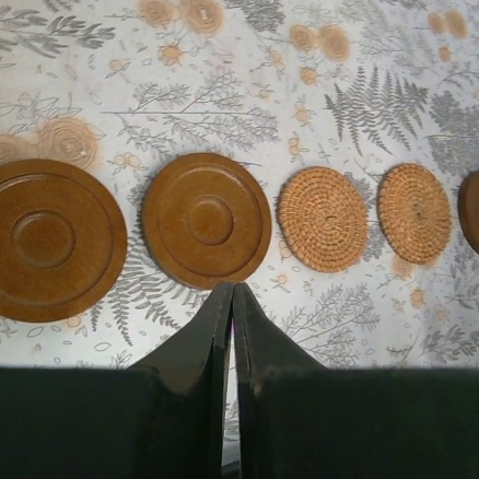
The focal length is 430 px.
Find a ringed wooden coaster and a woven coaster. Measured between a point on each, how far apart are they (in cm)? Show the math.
Ringed wooden coaster: pixel (37, 233), depth: about 28.2 cm
Woven coaster: pixel (322, 214), depth: about 39.1 cm
Gap in the image plane: about 21.0 cm
Depth gap = 39.1 - 28.2 = 10.9 cm
Straight-line distance = sqrt(gap in the image plane^2 + depth gap^2) = sqrt(21.0^2 + 10.9^2) = 23.7 cm
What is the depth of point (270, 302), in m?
0.36
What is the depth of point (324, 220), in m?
0.39
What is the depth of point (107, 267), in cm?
29.3
